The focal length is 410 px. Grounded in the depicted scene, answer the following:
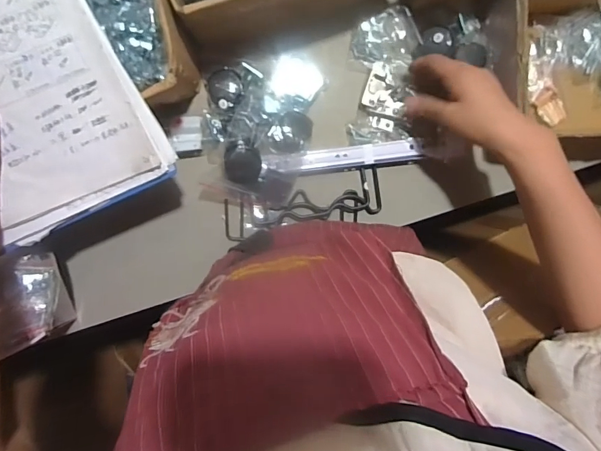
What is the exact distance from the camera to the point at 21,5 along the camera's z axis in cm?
35.0

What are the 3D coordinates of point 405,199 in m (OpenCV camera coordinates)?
(0.141, -0.035, 0.553)

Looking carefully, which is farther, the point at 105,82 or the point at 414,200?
the point at 414,200

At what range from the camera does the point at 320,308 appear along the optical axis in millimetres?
289

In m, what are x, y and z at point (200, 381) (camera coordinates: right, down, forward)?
(-0.062, 0.097, 0.265)

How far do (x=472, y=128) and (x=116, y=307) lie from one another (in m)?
0.506

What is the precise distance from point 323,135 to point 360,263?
24.6cm

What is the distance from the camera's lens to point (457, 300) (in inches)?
14.74

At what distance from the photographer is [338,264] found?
337mm

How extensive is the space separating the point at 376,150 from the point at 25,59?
0.378m

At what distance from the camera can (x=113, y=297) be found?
1.901 feet

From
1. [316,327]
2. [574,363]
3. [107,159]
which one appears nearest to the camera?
[316,327]

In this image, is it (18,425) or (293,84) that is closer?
(293,84)

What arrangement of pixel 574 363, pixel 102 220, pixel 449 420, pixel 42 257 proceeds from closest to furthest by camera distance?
pixel 449 420
pixel 574 363
pixel 42 257
pixel 102 220

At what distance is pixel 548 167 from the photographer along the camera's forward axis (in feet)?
1.283

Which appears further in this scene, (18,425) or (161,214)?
(18,425)

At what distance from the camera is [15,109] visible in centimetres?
37.9

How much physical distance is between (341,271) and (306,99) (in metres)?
0.269

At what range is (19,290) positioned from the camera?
18.38 inches

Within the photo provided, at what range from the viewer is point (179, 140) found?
1.645 ft

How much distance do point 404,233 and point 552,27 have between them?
324 millimetres

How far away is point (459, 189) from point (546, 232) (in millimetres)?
155

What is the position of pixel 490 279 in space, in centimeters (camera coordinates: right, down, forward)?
(26.1, 7.3, 56.8)
